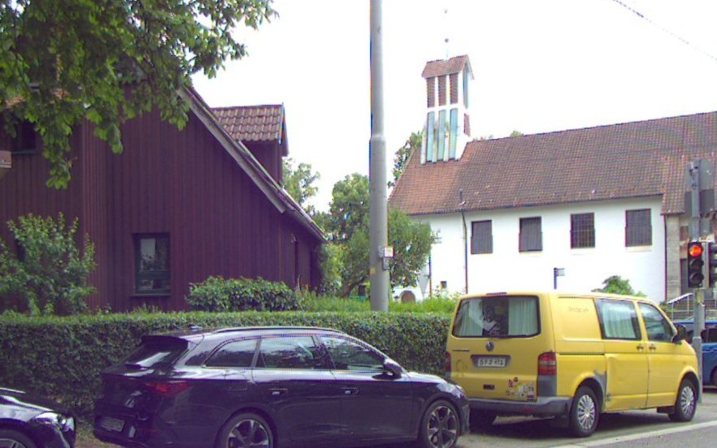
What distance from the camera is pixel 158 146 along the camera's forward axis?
58.5ft

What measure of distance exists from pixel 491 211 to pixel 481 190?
1.60 metres

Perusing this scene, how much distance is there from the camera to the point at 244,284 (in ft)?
53.9

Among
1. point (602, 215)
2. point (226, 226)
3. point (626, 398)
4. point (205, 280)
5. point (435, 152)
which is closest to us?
point (626, 398)

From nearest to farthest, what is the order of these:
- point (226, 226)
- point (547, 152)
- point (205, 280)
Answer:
1. point (205, 280)
2. point (226, 226)
3. point (547, 152)

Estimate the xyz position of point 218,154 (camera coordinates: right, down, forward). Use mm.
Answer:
(-3137, -1475, 17717)

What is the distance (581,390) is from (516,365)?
1024mm

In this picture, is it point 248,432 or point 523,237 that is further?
point 523,237

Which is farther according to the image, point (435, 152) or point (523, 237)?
point (435, 152)

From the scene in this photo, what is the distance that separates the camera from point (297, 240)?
21473 millimetres

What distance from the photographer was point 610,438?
10.3 m

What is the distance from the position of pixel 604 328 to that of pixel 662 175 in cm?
4306

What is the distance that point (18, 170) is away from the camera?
16.6m

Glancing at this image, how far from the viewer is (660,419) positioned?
12.6m

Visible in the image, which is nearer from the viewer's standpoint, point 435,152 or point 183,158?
point 183,158

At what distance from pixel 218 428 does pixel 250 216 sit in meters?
10.5

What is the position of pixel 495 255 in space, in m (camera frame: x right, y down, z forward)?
(9.13, 2.17, 55.94)

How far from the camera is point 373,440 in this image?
9.76 metres

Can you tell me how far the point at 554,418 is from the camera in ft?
35.6

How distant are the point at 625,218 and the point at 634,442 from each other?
187ft

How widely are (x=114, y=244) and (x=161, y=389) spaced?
11.1 m

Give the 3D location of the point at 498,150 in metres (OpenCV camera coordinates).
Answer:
(9.91, -4.95, 60.57)

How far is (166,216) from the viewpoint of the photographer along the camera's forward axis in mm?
17663
